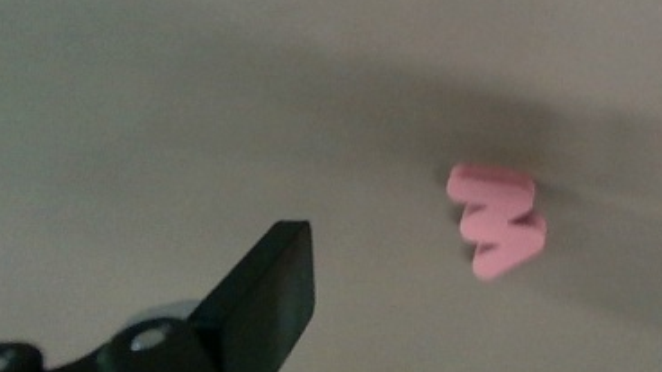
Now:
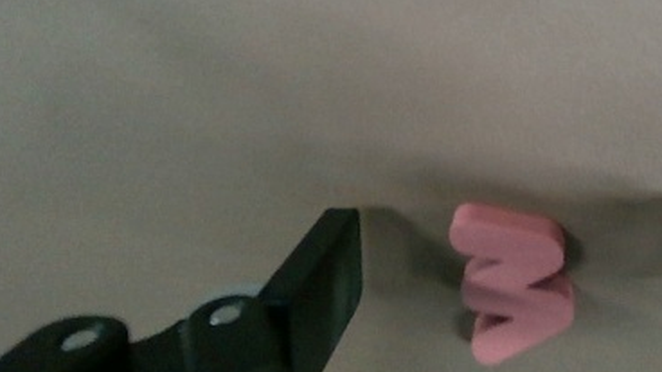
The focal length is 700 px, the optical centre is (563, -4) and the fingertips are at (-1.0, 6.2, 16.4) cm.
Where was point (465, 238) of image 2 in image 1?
[457, 191]
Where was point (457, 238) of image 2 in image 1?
[451, 191]
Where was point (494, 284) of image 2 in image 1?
[483, 222]
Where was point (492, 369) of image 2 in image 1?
[484, 281]
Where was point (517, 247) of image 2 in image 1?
[497, 195]
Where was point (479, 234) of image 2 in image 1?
[468, 188]
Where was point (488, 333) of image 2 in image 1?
[479, 257]
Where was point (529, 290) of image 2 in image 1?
[513, 225]
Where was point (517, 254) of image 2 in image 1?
[497, 200]
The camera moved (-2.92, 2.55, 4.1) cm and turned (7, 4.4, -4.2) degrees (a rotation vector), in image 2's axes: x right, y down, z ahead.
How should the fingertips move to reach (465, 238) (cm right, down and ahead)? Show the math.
Same point in image 1: (457, 191)
Lens distortion: small
With the camera's turn undone = (457, 191) rotated by (-7, -4.4, 4.2) degrees = (377, 280)
Parallax in x = 377 − 465 = -88 px
Pixels from centre = 377 − 563 = -186 px
Depth = (focal length × move right − pixels from centre × move ahead) ÷ parallax = (700 × (-2.92) − (-186) × 4.1) ÷ (-88) = (-2044 − (-762.6)) ÷ (-88) = -1281.4 ÷ (-88) = 14.6 cm
Right of the camera = (x − centre x) × depth ÷ focal length = (465 − 563) × 14.6 ÷ 700 = -2.0 cm
Down from the camera = (y − centre y) × depth ÷ focal length = (238 − (-4)) × 14.6 ÷ 700 = 5.0 cm
From the fingertips = (right, down, depth) − fingertips = (-2.0, 5.0, 14.6) − (-1.0, 6.2, 16.4) = (-1.0, -1.2, -1.8) cm
Would closing now pinch that exact spot? maybe
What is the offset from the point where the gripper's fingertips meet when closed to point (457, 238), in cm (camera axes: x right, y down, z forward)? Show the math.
Same point in image 1: (451, 191)
Lens distortion: small
With the camera's turn undone = (451, 191) rotated by (-7, -4.4, 4.2) degrees = (371, 280)
Parallax in x = 371 − 457 = -86 px
Pixels from centre = 371 − 563 = -192 px
Depth = (focal length × move right − pixels from centre × move ahead) ÷ parallax = (700 × (-2.92) − (-192) × 4.1) ÷ (-86) = (-2044 − (-787.2)) ÷ (-86) = -1256.8 ÷ (-86) = 14.6 cm
Right of the camera = (x − centre x) × depth ÷ focal length = (457 − 563) × 14.6 ÷ 700 = -2.2 cm
Down from the camera = (y − centre y) × depth ÷ focal length = (238 − (-4)) × 14.6 ÷ 700 = 5.0 cm
From the fingertips = (right, down, depth) − fingertips = (-2.2, 5.0, 14.6) − (-1.0, 6.2, 16.4) = (-1.2, -1.2, -1.8) cm
Would closing now pinch that exact spot? maybe
